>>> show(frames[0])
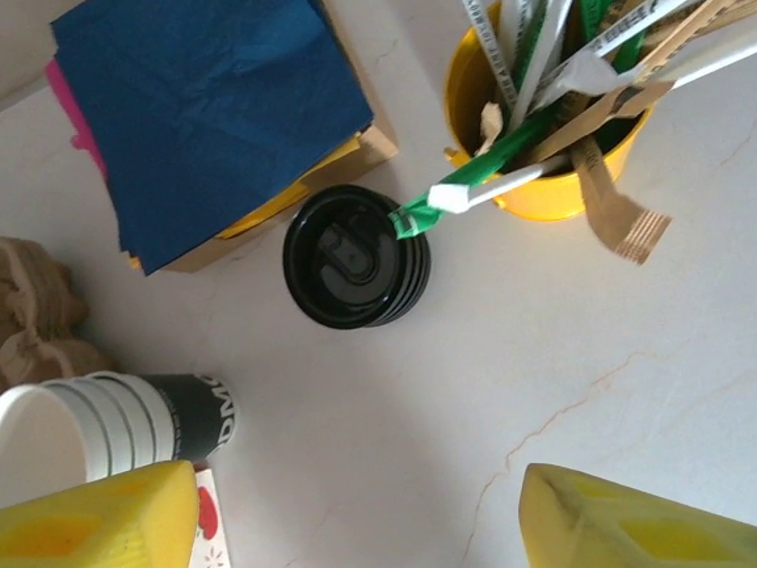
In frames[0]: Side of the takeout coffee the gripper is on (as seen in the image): right
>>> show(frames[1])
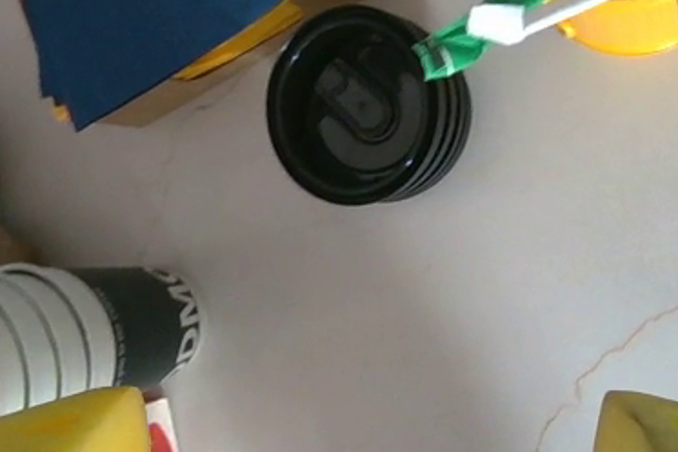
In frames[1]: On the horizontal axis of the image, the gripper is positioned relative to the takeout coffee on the right.
